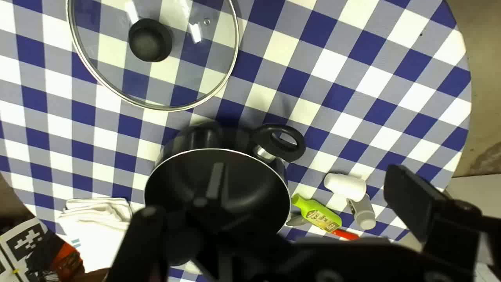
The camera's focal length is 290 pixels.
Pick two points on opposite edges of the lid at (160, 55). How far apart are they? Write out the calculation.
True span: about 23.9 cm
Endpoints: (79, 55), (236, 55)
Apparent span = 236 - 79 = 157 px
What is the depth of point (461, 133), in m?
0.508
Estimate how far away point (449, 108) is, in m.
0.482
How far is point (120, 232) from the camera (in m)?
0.619
